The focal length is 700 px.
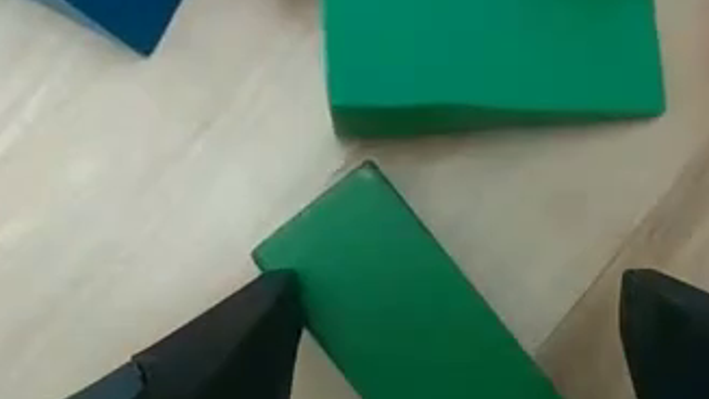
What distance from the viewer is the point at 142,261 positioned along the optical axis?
0.118 m

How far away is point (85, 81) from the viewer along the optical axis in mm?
121

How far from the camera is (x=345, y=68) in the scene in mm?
98

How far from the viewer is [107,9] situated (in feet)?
0.366

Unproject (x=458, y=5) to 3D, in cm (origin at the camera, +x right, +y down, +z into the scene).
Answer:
(1.5, -2.9, 10.3)

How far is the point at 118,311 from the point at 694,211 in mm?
98

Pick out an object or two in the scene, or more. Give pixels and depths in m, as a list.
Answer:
- long green block [449,374]: 0.102 m

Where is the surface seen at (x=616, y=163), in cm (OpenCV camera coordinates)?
(4.5, -0.6, 11.8)

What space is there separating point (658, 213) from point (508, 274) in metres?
0.028

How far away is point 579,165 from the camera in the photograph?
4.64 inches

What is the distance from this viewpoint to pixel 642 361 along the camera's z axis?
0.094 metres

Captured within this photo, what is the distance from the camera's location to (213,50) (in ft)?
0.397

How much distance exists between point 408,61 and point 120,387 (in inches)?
2.27

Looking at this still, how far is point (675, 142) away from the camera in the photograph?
118mm
